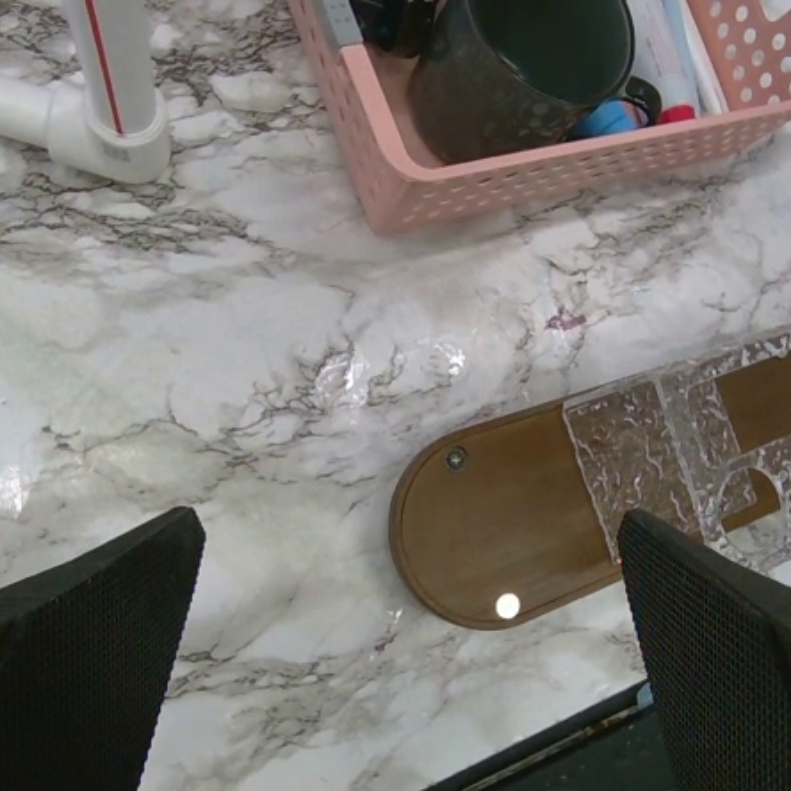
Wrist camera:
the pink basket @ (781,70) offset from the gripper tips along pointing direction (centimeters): 36.1
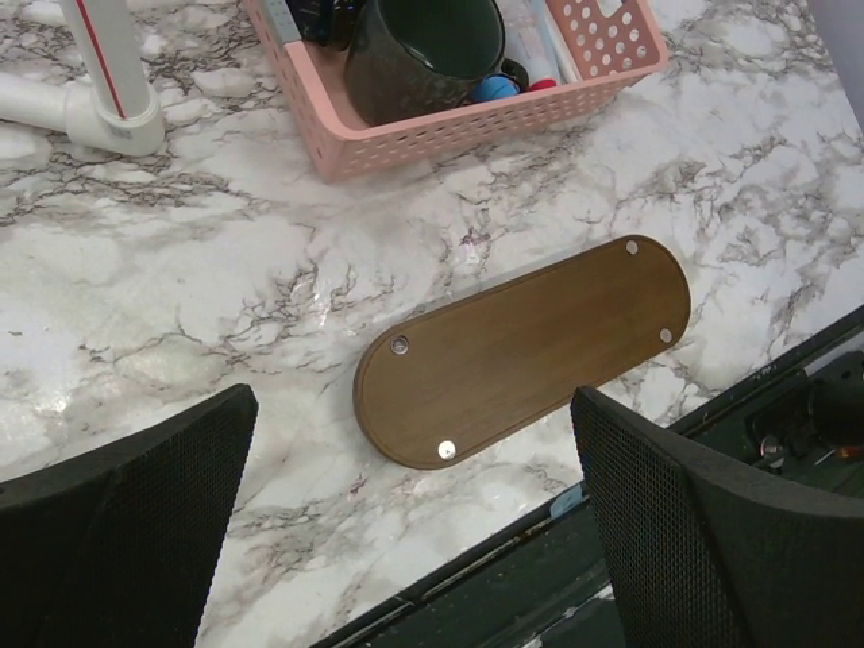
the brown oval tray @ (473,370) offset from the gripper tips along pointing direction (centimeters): 13.4
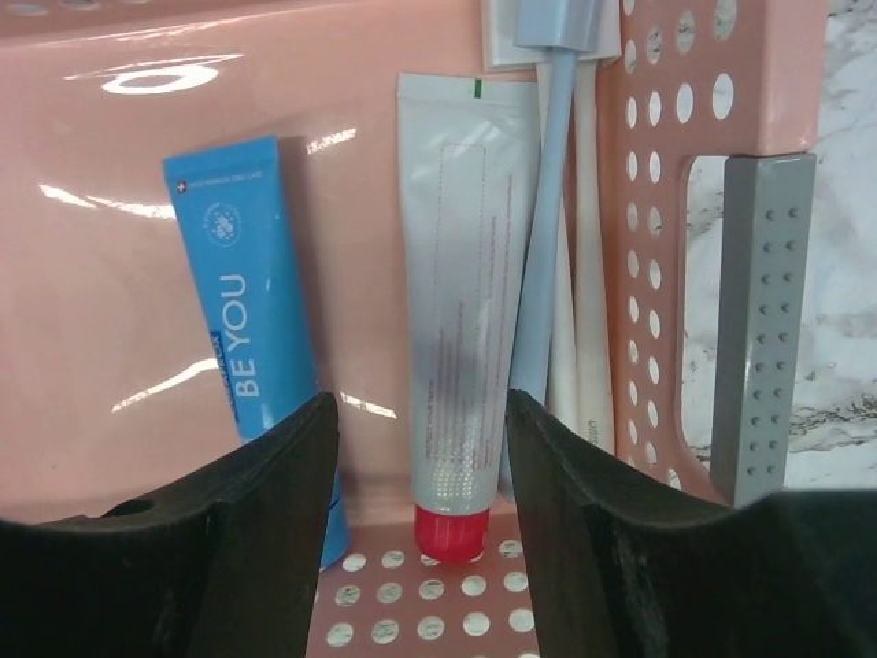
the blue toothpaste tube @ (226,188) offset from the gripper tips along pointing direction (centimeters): 5.8
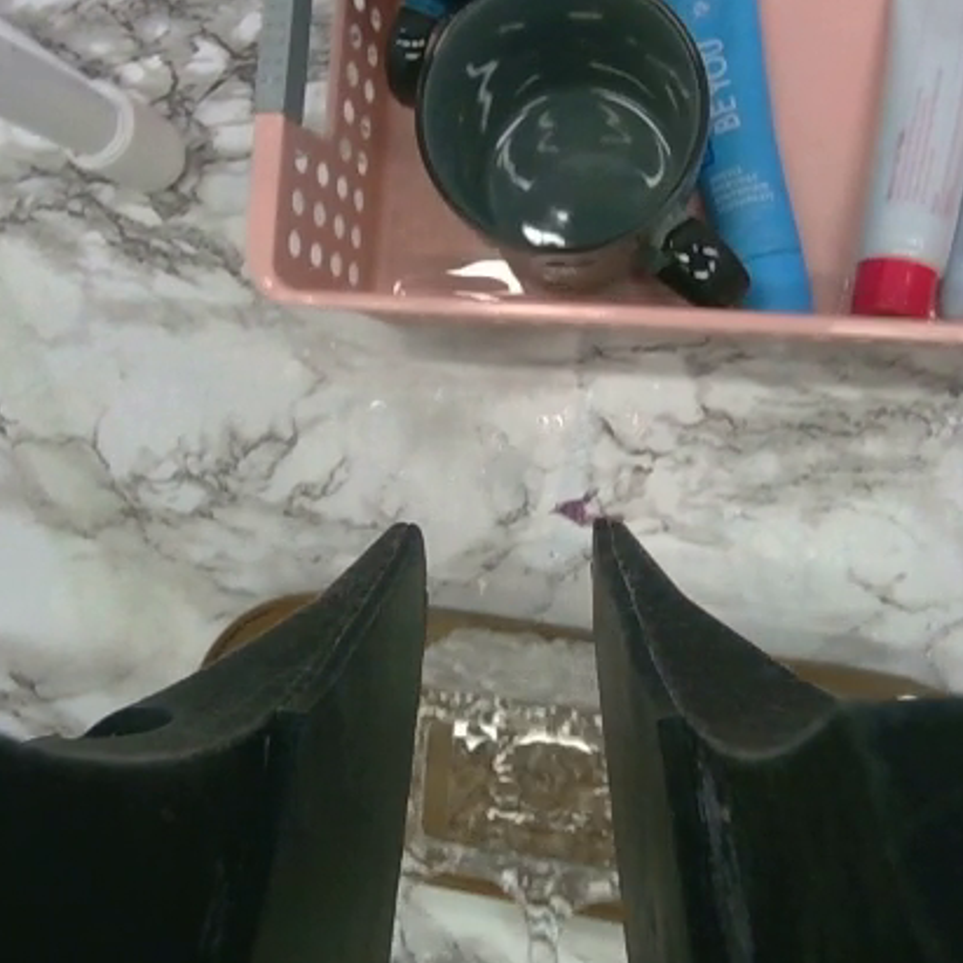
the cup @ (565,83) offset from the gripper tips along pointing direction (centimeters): 22.2
